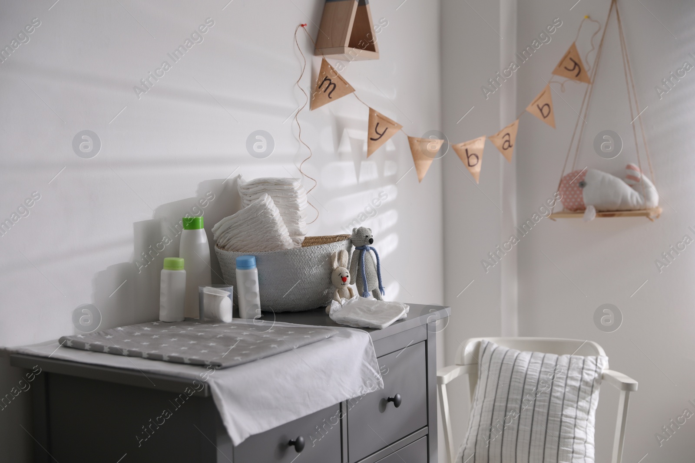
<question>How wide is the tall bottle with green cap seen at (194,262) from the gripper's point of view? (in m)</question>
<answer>~0.07 m</answer>
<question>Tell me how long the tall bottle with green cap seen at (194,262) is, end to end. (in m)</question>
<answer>~0.21 m</answer>
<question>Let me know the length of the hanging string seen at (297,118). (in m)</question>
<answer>~0.52 m</answer>
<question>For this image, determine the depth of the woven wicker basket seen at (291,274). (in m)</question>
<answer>~1.90 m</answer>
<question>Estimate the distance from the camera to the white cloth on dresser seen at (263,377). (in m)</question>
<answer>~1.50 m</answer>
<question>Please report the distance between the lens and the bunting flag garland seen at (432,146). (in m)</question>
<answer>~2.79 m</answer>
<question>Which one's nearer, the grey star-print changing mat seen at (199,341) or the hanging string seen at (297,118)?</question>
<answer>the grey star-print changing mat</answer>
